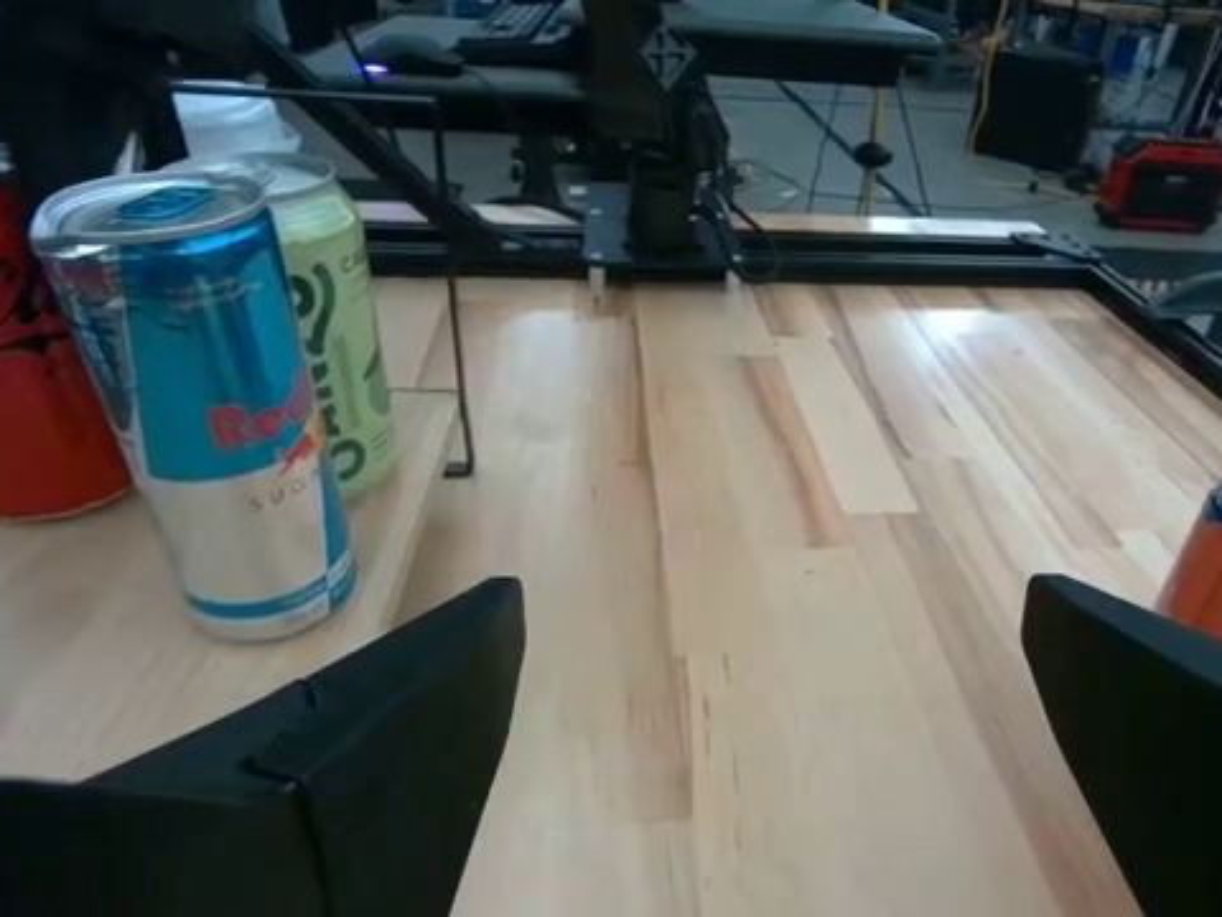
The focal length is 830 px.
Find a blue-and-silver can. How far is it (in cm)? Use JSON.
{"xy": [215, 396], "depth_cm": 21.3}
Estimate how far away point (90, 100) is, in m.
0.252
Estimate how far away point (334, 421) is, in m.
0.299
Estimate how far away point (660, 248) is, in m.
0.650
